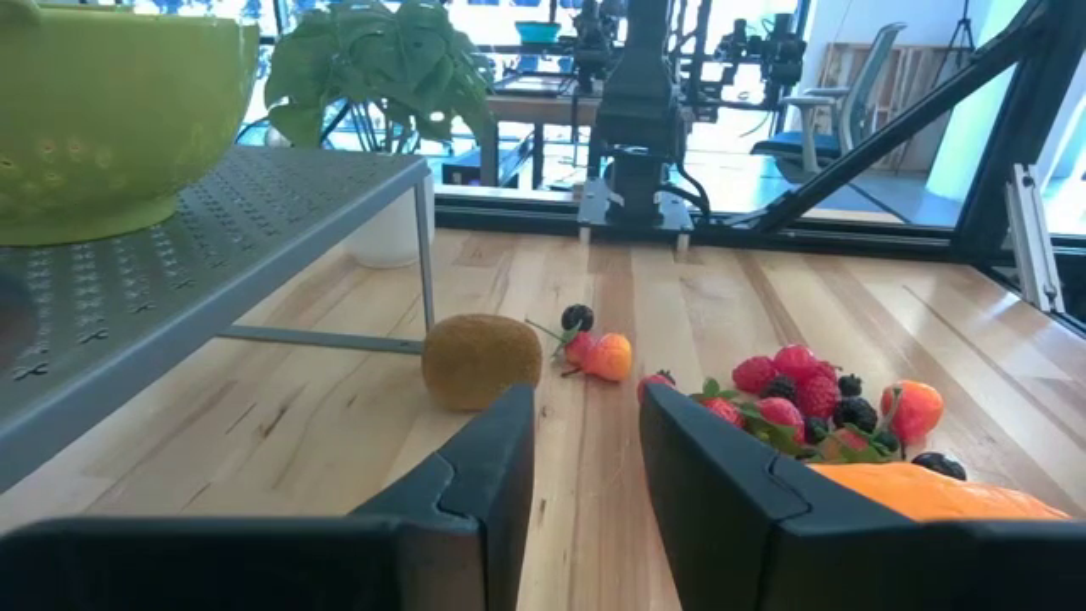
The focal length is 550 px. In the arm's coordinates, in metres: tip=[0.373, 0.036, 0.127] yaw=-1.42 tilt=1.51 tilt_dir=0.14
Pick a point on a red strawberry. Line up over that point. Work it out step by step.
Red strawberry: at (755, 372)
Where the gripper would land: below the picture
Error right in the picture ≈ 0.125 m
Error up in the picture ≈ 0.213 m
Picture right, in the arm's axes = (cos(yaw), sin(yaw)) = (cos(-1.42), sin(-1.42)) = (0.150, -0.989)
Picture up, in the arm's axes = (-sin(yaw), cos(yaw)) = (0.989, 0.150)
Move = error right · picture right + error up · picture up = 0.125 · (0.150, -0.989) + 0.213 · (0.989, 0.150) = (0.229, -0.092) m
New position = tip + move = (0.373, 0.036) + (0.229, -0.092) = (0.602, -0.056) m
Distance to move = √(0.229² + (-0.092)²) = 0.247 m
Lined up before moving (within 0.02 m)? 0.247 ≥ 0.02, so no
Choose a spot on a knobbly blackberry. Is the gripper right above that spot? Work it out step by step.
Knobbly blackberry: at (854, 413)
Where the gripper would land: below the picture
Error right in the picture ≈ 0.171 m
Error up in the picture ≈ 0.175 m
Picture right, in the arm's axes = (cos(yaw), sin(yaw)) = (cos(-1.42), sin(-1.42)) = (0.150, -0.989)
Picture up, in the arm's axes = (-sin(yaw), cos(yaw)) = (0.989, 0.150)
Move = error right · picture right + error up · picture up = 0.171 · (0.150, -0.989) + 0.175 · (0.989, 0.150) = (0.199, -0.143) m
New position = tip + move = (0.373, 0.036) + (0.199, -0.143) = (0.572, -0.107) m
Distance to move = √(0.199² + (-0.143)²) = 0.245 m
Lined up (within 0.02 m)? 0.245 ≥ 0.02, so no
